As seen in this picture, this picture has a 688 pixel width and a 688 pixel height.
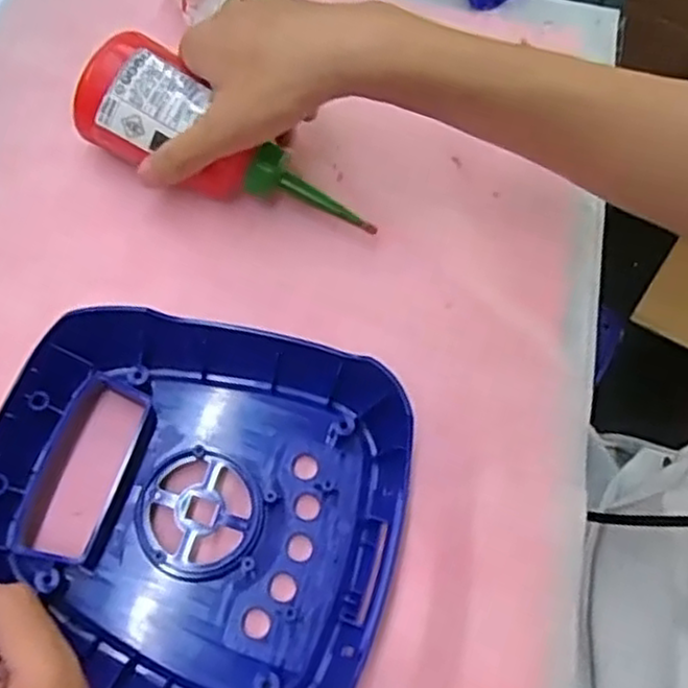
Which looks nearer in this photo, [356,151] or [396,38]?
[396,38]

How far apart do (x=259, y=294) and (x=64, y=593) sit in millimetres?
171

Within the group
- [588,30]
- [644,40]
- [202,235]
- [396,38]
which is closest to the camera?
[396,38]

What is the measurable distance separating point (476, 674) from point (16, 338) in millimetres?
269

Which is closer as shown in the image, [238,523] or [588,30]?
[238,523]

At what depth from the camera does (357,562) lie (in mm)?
344

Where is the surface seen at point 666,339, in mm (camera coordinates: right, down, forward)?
(395, -7, 961)

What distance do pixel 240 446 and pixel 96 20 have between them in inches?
11.54

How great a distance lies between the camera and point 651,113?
335mm

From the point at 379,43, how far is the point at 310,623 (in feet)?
0.822

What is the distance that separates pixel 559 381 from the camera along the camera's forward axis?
39.3 centimetres

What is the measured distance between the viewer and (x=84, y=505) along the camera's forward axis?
1.118 feet

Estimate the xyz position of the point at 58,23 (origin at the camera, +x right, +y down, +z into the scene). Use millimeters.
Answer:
(-182, -205, 447)

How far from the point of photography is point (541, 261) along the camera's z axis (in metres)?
0.426

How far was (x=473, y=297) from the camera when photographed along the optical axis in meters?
0.413

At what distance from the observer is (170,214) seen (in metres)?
0.396

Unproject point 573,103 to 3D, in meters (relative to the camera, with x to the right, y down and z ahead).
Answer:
(0.101, -0.106, 0.332)

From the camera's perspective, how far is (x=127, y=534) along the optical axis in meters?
0.335

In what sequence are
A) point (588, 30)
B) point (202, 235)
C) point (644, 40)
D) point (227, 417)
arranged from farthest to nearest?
1. point (644, 40)
2. point (588, 30)
3. point (202, 235)
4. point (227, 417)

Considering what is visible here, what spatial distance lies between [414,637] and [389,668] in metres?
0.017

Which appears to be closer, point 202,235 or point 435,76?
point 435,76

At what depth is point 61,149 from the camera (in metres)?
0.401

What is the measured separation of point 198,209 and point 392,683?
0.249 metres
